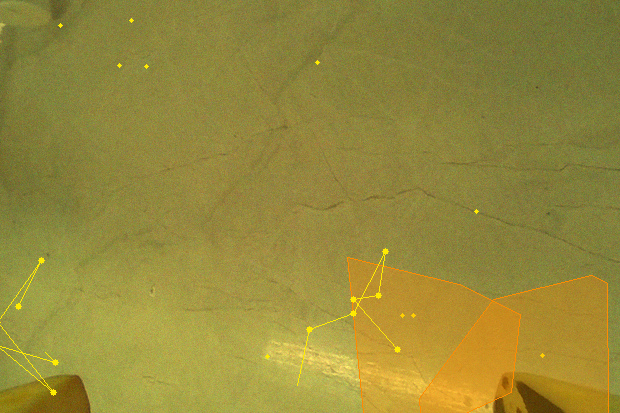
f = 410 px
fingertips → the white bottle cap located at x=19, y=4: 33.7 centimetres.
